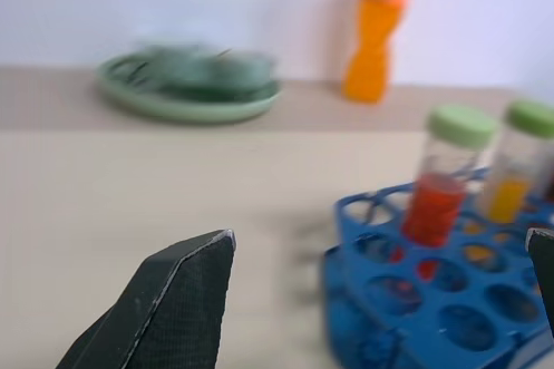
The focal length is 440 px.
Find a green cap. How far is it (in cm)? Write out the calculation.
Position in the image: (460, 126)
Opposite edges: (430, 115), (492, 136)
Size in pixels = sqrt((492 - 430)^2 + (136 - 115)^2) = 65 px
Real size: about 3.3 cm
Distance from the camera = focal length * real size / size in pixels = 440 * 3.3 / 65 = 22.3 cm
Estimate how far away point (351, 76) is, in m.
0.613
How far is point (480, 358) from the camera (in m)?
0.187
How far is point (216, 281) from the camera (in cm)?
8.9
